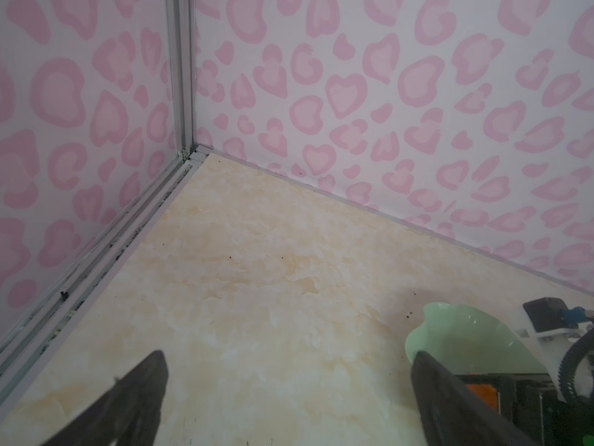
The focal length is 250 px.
Relative to the jaws, the side-to-side position of the mint-green fruit bowl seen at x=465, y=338 is 27.3 cm to the right.
